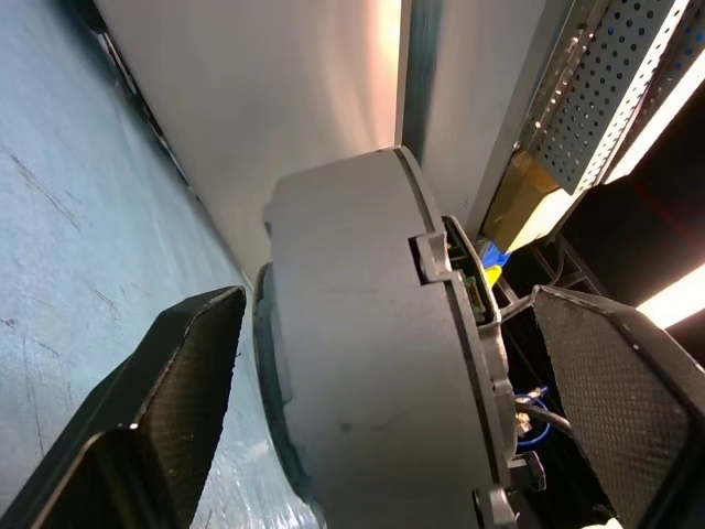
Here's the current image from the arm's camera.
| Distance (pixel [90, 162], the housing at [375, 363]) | 30 centimetres. |
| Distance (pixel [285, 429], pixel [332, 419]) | 1 centimetre. |
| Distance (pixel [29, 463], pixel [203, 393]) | 8 centimetres. |
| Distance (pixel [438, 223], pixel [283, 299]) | 3 centimetres. |
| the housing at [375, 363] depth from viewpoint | 7 centimetres. |
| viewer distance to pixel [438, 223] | 8 centimetres. |
